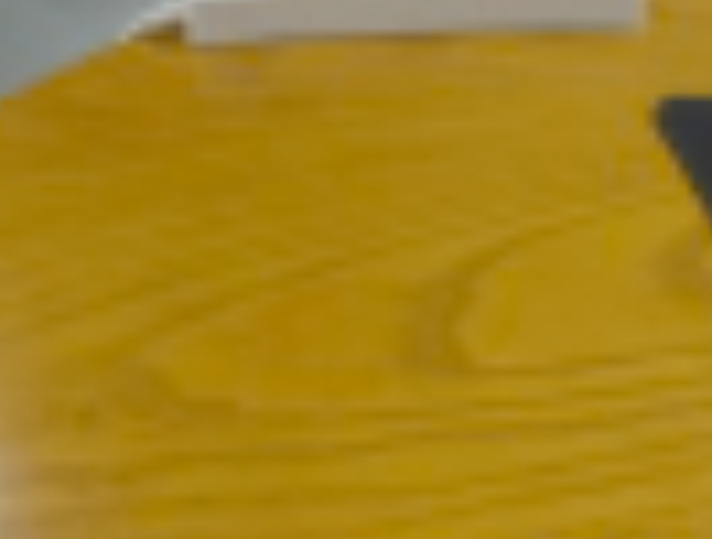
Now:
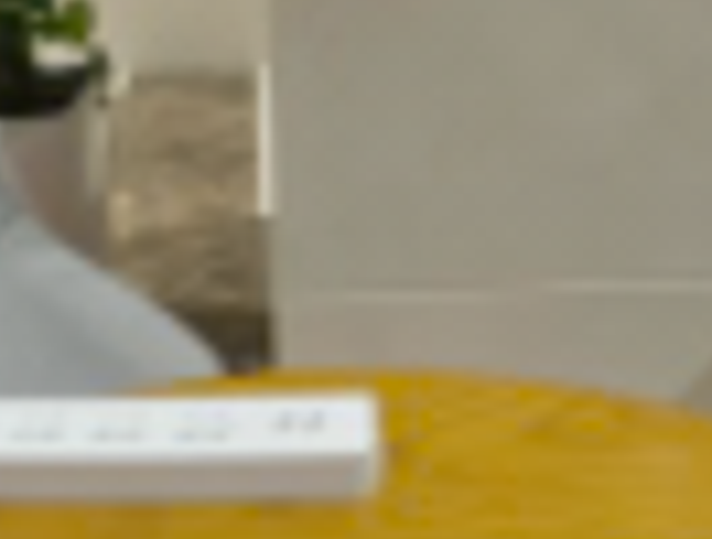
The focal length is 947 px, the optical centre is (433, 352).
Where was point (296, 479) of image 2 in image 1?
[570, 7]
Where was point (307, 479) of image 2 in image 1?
[585, 7]
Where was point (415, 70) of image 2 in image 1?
out of view
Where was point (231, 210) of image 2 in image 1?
hidden
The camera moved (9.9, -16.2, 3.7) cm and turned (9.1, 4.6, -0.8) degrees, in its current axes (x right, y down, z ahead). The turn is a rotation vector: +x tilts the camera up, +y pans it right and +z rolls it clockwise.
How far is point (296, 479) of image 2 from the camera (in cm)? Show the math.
Same point in image 1: (570, 7)
Lens distortion: too large to triangulate
Depth ~ 44.8 cm
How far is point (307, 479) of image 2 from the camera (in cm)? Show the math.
Same point in image 1: (585, 7)
Lens distortion: too large to triangulate
Depth ~ 44.8 cm
